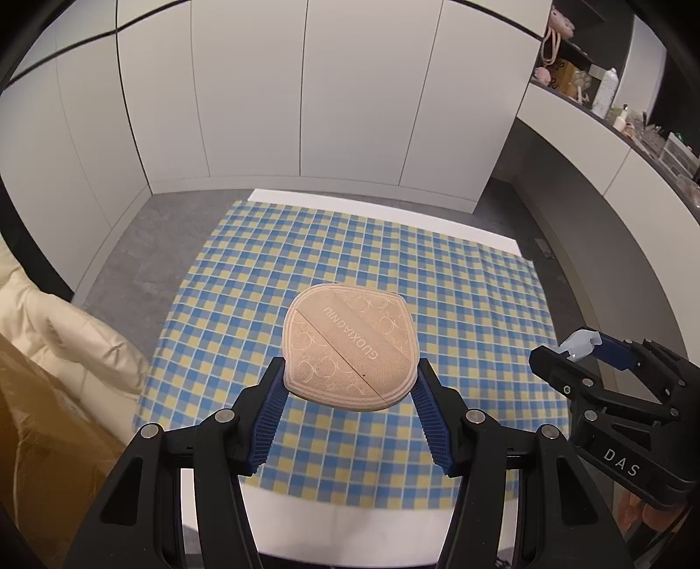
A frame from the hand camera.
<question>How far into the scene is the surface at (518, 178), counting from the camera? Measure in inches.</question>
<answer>Roughly 61.2 in</answer>
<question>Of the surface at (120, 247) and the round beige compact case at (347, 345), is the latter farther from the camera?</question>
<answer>No</answer>
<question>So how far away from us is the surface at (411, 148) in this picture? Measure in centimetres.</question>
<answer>Roughly 102.1 cm</answer>
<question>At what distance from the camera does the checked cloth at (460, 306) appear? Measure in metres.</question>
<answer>Roughly 0.365 m</answer>
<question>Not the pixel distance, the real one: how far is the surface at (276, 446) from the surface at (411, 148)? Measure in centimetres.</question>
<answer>Roughly 117.2 cm</answer>
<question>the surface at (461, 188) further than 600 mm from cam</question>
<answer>Yes</answer>
